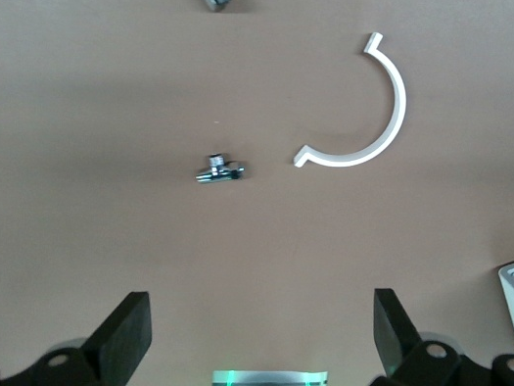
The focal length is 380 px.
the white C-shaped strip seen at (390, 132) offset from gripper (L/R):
right: 14 cm
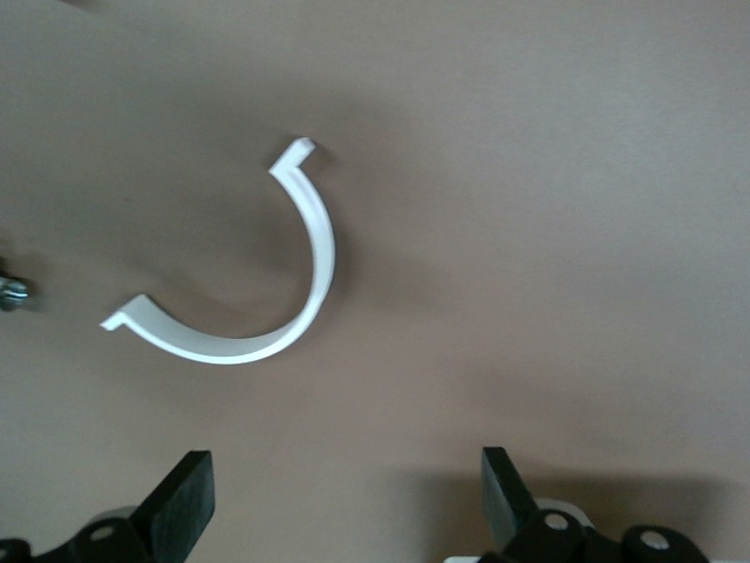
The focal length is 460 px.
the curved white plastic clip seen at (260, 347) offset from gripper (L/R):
left: 7 cm
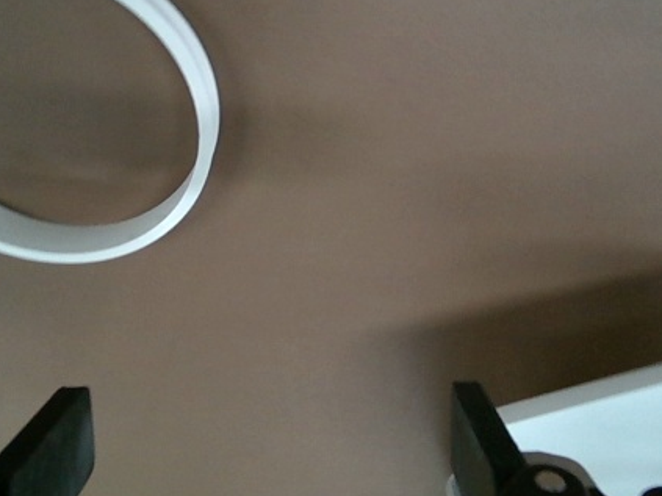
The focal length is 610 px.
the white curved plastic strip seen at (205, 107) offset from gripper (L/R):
left: 4 cm
